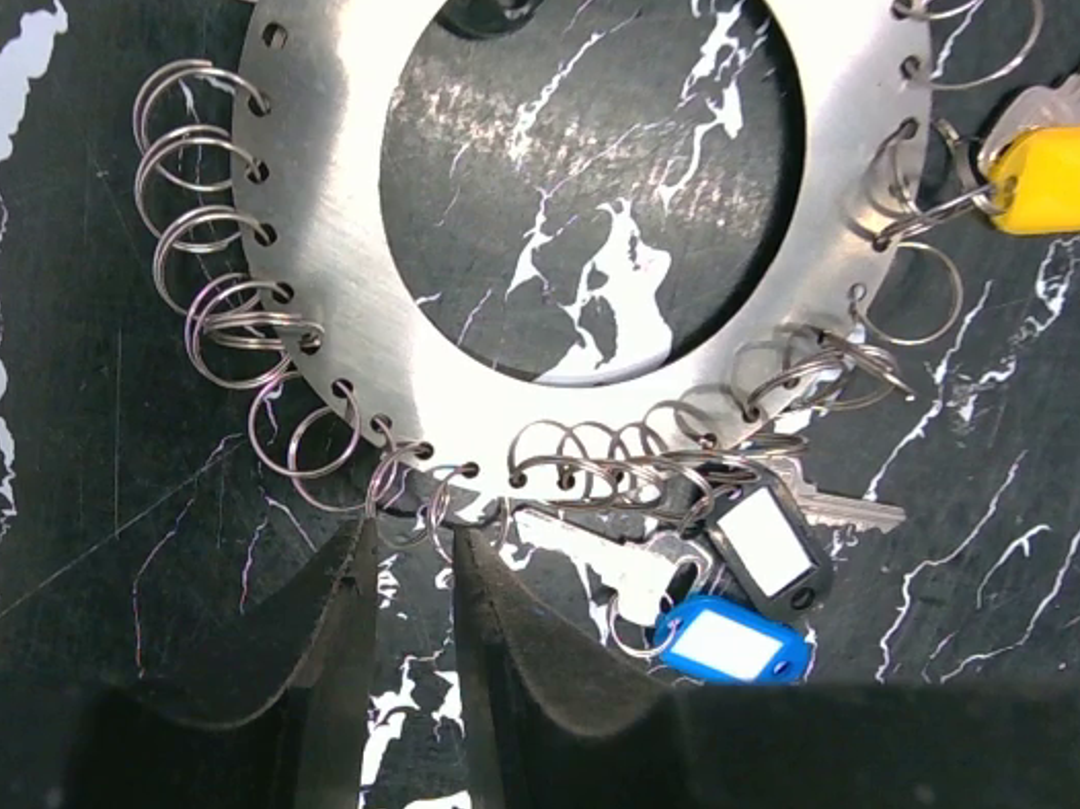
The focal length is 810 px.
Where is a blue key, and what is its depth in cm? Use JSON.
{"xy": [713, 639], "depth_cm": 11.5}
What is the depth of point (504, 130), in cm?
15.5
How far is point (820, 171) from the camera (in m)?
0.16
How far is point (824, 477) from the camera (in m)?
0.20
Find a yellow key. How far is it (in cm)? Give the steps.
Location: (1042, 177)
Edges: (1042, 130), (1042, 233)
Size in pixels = 233 - 130 = 103 px
Physical size ≈ 2.2 cm
Depth = focal length × physical size / size in pixels = 810 × 2.2 / 103 = 17.3 cm
